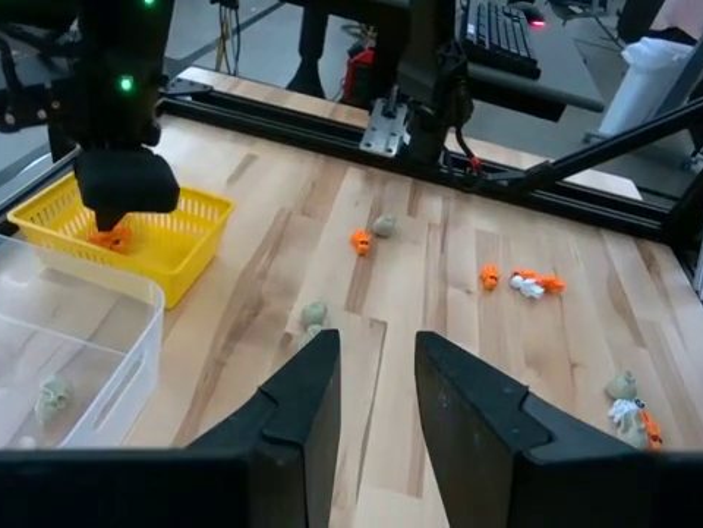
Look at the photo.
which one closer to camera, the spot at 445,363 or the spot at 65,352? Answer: spot at 445,363
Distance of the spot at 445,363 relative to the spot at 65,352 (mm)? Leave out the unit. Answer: 356
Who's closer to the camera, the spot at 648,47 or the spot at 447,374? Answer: spot at 447,374
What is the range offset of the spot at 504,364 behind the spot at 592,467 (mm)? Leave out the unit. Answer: 385
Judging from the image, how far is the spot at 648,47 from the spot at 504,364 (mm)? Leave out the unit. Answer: 3420
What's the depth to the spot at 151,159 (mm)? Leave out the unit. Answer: 322
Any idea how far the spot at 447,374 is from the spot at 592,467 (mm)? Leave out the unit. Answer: 38
